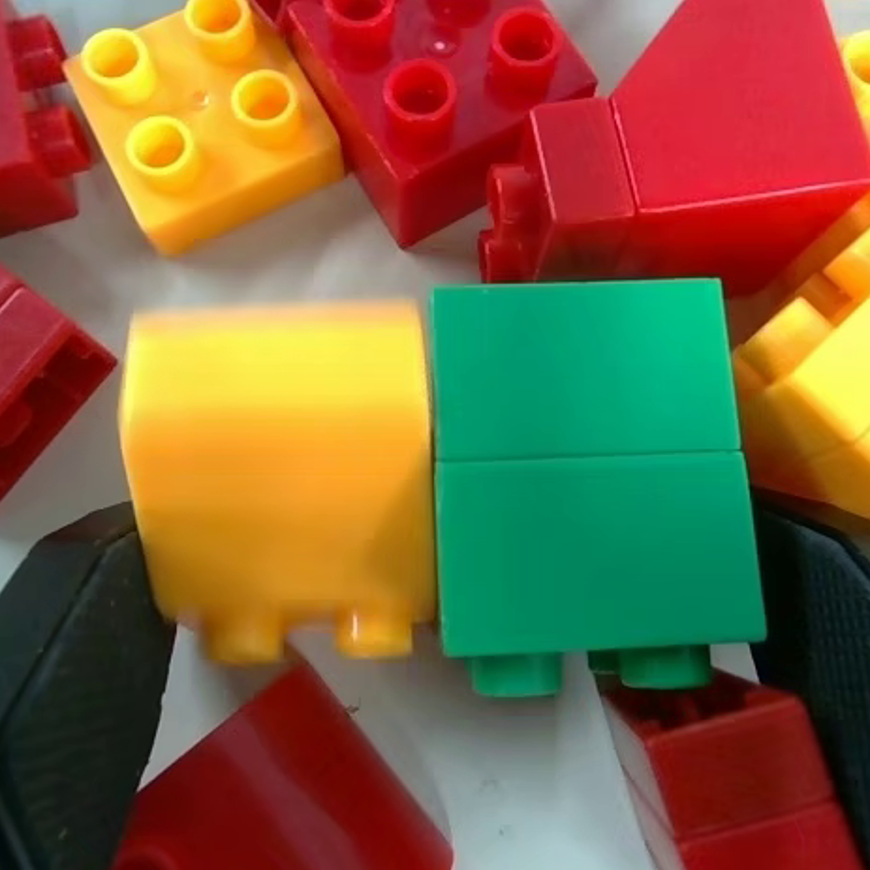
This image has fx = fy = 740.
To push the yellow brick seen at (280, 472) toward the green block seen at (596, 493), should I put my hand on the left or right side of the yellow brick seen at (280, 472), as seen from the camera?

left

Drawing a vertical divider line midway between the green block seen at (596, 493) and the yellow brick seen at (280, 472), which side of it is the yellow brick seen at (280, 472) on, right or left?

left

